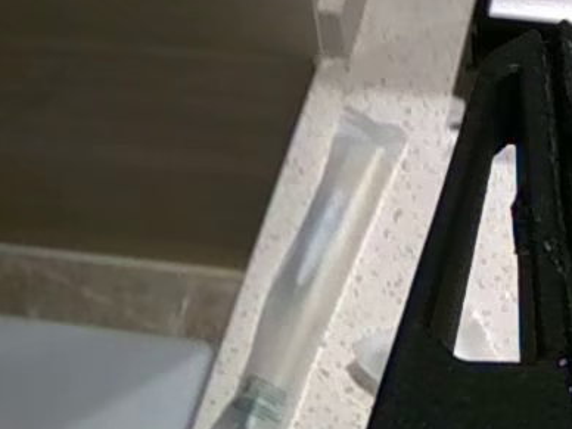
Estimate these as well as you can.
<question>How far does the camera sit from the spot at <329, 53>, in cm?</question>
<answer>59.9 centimetres</answer>
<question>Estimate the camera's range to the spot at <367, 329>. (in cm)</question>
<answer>48.3 centimetres</answer>
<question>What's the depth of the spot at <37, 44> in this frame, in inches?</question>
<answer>25.9 inches</answer>
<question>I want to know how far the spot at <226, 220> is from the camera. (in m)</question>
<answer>0.777 metres</answer>
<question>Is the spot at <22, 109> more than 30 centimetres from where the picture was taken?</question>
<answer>yes</answer>
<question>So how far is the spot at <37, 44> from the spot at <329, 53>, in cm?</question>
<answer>19.6 centimetres</answer>
